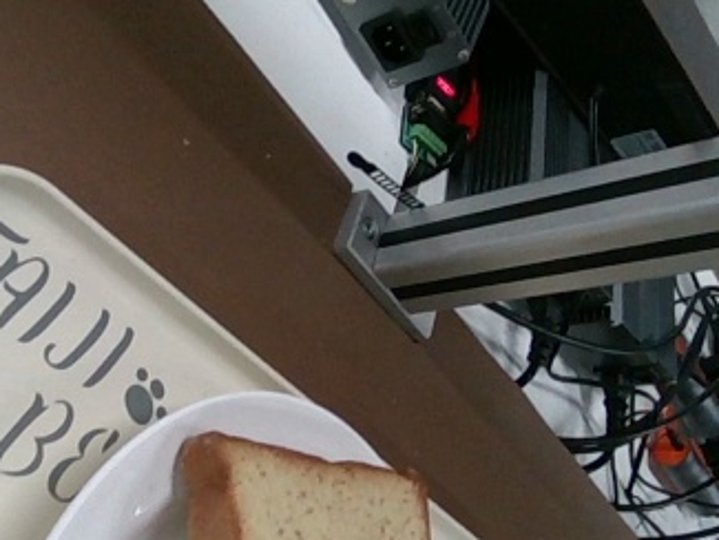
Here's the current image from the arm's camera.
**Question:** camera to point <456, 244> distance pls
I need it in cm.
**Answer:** I'd estimate 40.4 centimeters.

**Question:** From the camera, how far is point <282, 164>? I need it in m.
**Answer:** Looks like 0.401 meters.

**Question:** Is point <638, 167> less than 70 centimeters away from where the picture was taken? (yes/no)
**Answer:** yes

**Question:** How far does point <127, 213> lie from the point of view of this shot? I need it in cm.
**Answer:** It's 31.6 centimeters away.

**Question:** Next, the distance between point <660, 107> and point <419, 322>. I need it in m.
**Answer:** The distance is about 0.226 meters.

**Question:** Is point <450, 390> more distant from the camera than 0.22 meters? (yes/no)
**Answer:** yes

